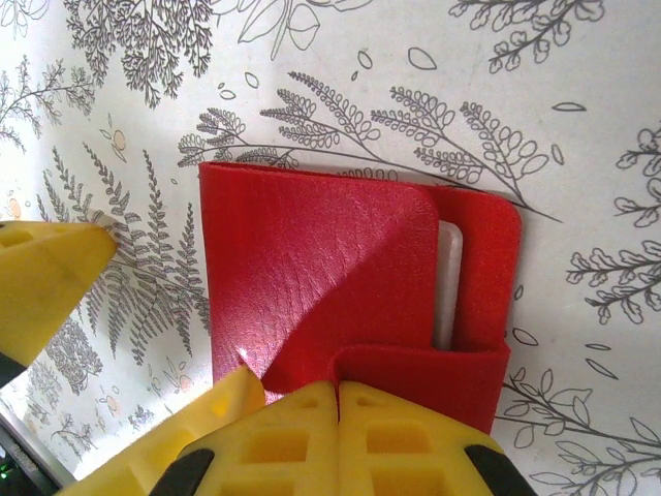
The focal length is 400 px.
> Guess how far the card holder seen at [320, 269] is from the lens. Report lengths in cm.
9.6 cm
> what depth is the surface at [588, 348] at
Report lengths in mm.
77 mm
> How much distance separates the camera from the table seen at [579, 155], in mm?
70 mm
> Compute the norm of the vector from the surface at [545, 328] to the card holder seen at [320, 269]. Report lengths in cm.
4.9 cm
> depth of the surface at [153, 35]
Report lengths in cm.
12.5 cm
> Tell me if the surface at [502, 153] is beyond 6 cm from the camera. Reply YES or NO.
YES
